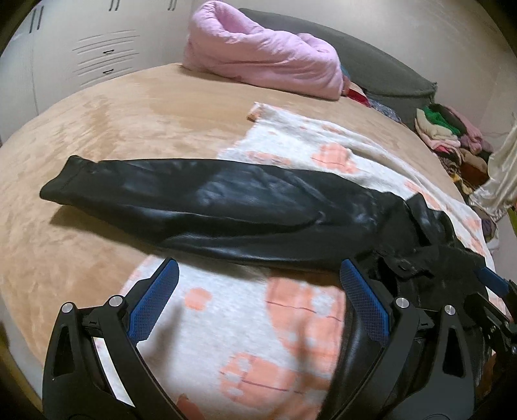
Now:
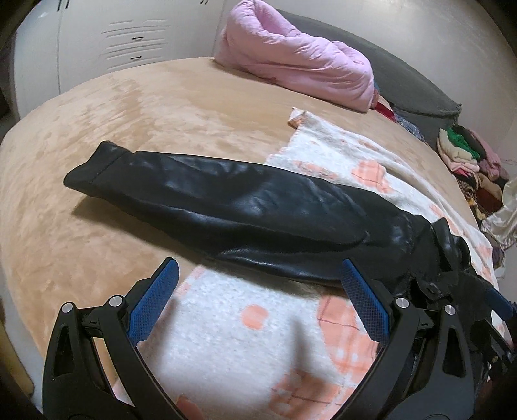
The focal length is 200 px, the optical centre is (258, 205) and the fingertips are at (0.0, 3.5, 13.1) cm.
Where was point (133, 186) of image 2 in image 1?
[93, 191]
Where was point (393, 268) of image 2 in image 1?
[354, 247]
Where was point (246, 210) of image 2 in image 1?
[192, 201]
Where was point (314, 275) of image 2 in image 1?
[260, 257]
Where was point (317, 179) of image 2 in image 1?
[268, 166]
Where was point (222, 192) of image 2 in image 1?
[172, 188]
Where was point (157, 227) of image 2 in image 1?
[113, 224]
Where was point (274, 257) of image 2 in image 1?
[214, 241]
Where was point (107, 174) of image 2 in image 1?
[72, 184]
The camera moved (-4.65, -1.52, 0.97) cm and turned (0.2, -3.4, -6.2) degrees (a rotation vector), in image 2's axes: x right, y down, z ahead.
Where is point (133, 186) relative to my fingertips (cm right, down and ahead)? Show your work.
Match in image 1: (93, 191)
Lens distortion: too large to triangulate
Estimated depth ~ 15.4 cm
Right of the camera ~ -11.2 cm
Down from the camera ~ -1.7 cm
From the fingertips = (right, down, depth) - fingertips = (-11.2, -1.7, 15.4) - (0.0, 3.5, 13.1) = (-11.2, -5.2, 2.3) cm
Between the fingers? no
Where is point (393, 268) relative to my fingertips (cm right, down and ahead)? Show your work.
Match in image 1: (354, 247)
Lens distortion: too large to triangulate
Estimated depth ~ 18.4 cm
Right of the camera ~ 15.6 cm
Down from the camera ~ 7.3 cm
From the fingertips = (right, down, depth) - fingertips = (15.6, 7.3, 18.4) - (0.0, 3.5, 13.1) = (15.6, 3.8, 5.3) cm
Between the fingers? no
